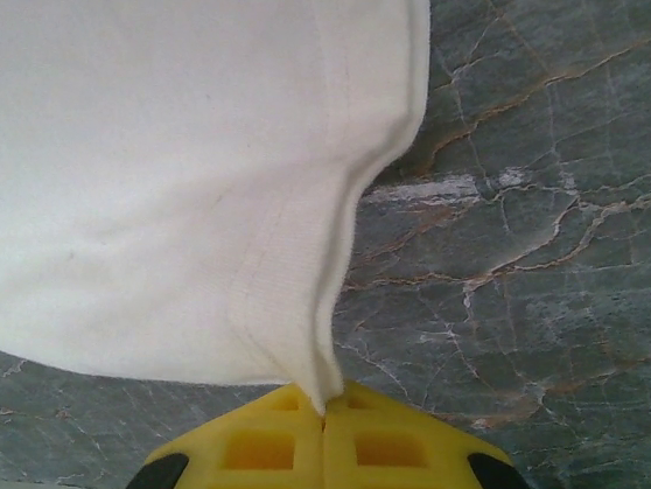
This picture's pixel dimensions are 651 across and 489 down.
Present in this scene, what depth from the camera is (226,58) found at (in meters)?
0.11

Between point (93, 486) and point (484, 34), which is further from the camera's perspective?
point (93, 486)

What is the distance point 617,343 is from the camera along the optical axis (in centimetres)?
13.8

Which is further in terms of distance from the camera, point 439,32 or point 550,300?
point 550,300

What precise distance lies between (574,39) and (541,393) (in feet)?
0.37

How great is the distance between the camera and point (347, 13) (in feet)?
0.33

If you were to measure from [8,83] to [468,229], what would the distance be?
135 millimetres

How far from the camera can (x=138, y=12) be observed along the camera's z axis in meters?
0.11

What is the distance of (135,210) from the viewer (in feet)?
0.45

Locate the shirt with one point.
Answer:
(147, 132)

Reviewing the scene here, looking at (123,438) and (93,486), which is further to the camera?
(93,486)

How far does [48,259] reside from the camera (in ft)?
0.50

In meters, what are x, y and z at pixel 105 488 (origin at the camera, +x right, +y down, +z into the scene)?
(-0.125, 0.139, 0.261)

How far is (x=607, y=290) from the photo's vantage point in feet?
0.42

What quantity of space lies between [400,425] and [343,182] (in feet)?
0.20

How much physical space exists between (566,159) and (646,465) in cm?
12.9

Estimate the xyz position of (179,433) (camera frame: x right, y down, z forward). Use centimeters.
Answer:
(-6.8, 8.8, 21.3)

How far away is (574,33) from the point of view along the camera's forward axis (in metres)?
0.10
